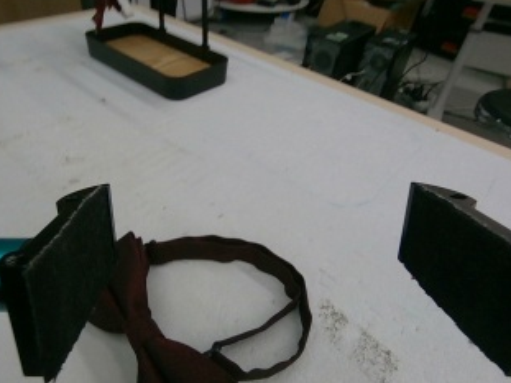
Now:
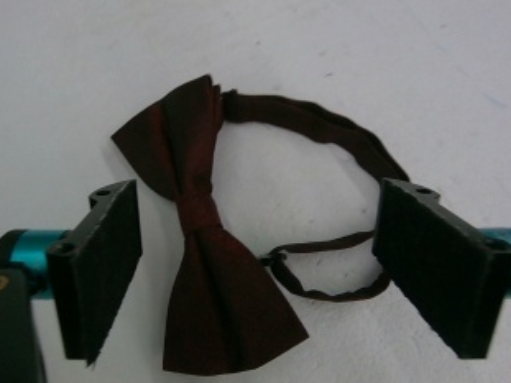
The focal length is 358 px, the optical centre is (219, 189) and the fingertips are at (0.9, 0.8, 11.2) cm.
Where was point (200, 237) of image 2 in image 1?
[148, 346]
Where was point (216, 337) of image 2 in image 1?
out of view
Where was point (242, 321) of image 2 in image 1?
out of view
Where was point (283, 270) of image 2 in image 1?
[224, 360]
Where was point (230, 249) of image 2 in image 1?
[173, 346]
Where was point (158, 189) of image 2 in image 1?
[107, 326]
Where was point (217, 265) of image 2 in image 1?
[166, 362]
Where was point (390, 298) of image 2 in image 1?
[315, 362]
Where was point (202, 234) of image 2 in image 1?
[149, 343]
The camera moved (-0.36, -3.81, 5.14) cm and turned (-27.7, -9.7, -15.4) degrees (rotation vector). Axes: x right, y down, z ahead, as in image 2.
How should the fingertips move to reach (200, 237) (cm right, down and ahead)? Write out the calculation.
Same point in image 1: (148, 346)
Lens distortion: small
With the camera's turn undone = (148, 346) rotated by (27.7, 9.7, 15.4) degrees = (200, 150)
Disparity in y = 150 − 237 = -87 px
Pixels from centre = 150 − 189 = -39 px
Depth = (focal length × move down − pixels from centre × move ahead) ÷ disparity = (358 × (-3.81) − (-39) × 5.14) ÷ (-87) = (-1363.98 − (-200.46)) ÷ (-87) = -1163.52 ÷ (-87) = 13.4 cm
Right of the camera = (x − centre x) × depth ÷ focal length = (200 − 219) × 13.4 ÷ 358 = -0.7 cm
Down from the camera = (y − centre y) × depth ÷ focal length = (237 − 189) × 13.4 ÷ 358 = 1.8 cm
Offset = (right, down, depth) − fingertips = (-0.7, 1.8, 13.4) − (0.9, 0.8, 11.2) = (-1.6, 1.0, 2.2) cm
Between the fingers? no
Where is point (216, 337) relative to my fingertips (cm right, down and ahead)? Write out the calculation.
Same point in image 1: out of view, so can't triangulate
Depth by eye ≈ 13.3 cm
Right of the camera = (x − centre x) × depth ÷ focal length = (216 − 219) × 13.3 ÷ 358 = -0.1 cm
Down from the camera = (y − centre y) × depth ÷ focal length = (337 − 189) × 13.3 ÷ 358 = 5.5 cm
Offset = (right, down, depth) − fingertips = (-0.1, 5.5, 13.3) − (0.9, 0.8, 11.2) = (-1.0, 4.7, 2.1) cm
Between the fingers? no
